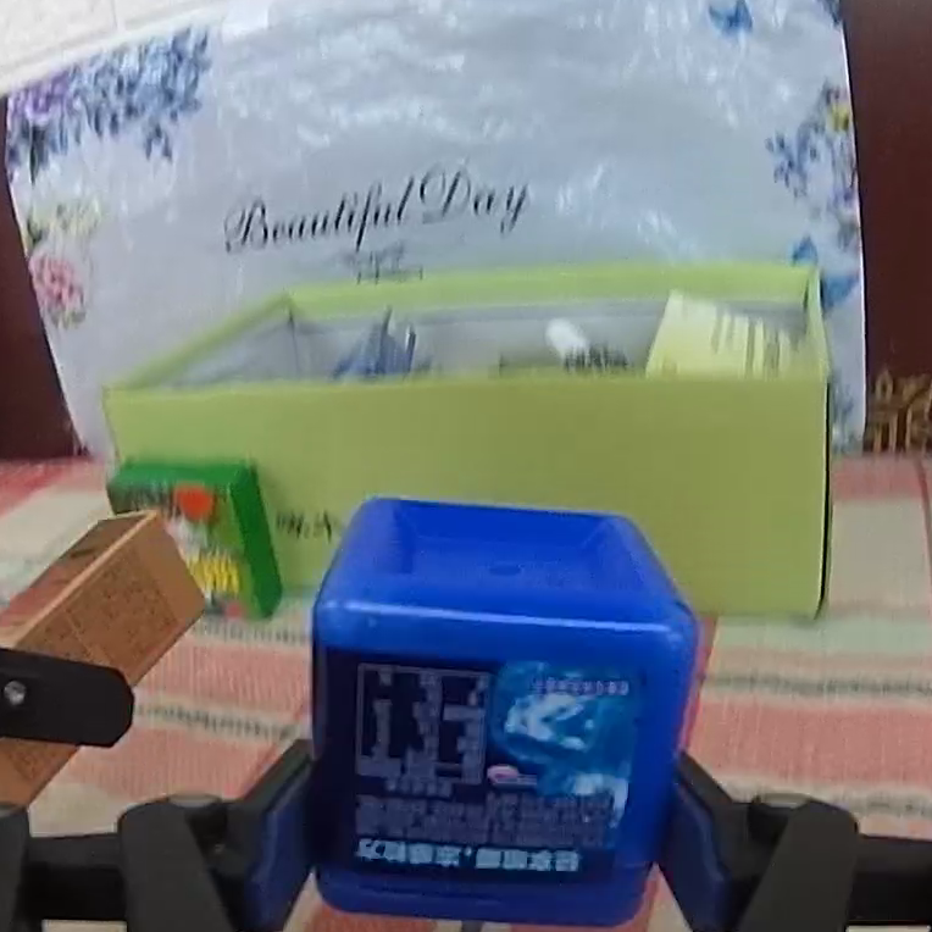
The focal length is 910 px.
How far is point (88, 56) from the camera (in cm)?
46.6
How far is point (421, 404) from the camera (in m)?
0.300
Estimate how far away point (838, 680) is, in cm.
27.0
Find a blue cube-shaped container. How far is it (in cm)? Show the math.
Location: (498, 702)
Edge pixels: (310, 700), (686, 729)
Span in pixels = √((686 - 310)² + (729 - 700)²) = 377 px
Real span ≈ 4.7 cm
Distance = focal length · real span / span in pixels = 910 · 4.7 / 377 = 11.3 cm
